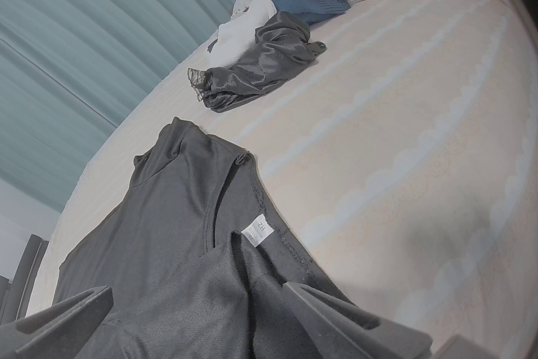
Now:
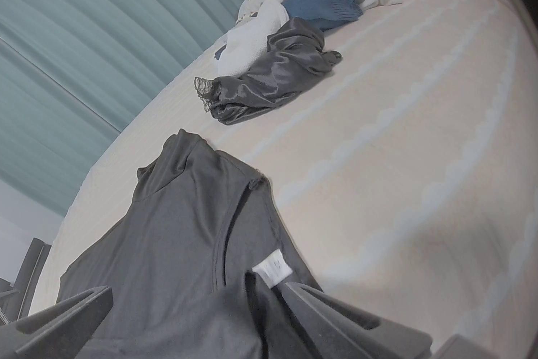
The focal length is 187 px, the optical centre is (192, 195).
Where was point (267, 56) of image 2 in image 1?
[255, 48]
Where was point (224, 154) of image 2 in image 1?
[215, 137]
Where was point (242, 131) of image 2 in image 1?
[231, 117]
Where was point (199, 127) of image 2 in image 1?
[193, 116]
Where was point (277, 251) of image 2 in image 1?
[261, 216]
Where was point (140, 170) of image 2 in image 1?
[136, 158]
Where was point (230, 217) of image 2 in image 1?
[219, 190]
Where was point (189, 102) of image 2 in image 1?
[184, 94]
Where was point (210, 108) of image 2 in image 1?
[203, 98]
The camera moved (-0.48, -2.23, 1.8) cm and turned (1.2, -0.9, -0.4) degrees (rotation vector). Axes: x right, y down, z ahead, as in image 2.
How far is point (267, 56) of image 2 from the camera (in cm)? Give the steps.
Match in image 1: (255, 48)
Lens distortion: too large to triangulate
Estimated depth ≈ 20.9 cm
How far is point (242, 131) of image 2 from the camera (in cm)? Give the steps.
Match in image 1: (231, 117)
Lens distortion: small
With the camera's turn undone = (231, 117) rotated by (-1.2, 0.9, 0.4) degrees = (234, 122)
Disparity in y = 122 − 131 = -9 px, too small to triangulate
Estimated depth ≈ 24.9 cm
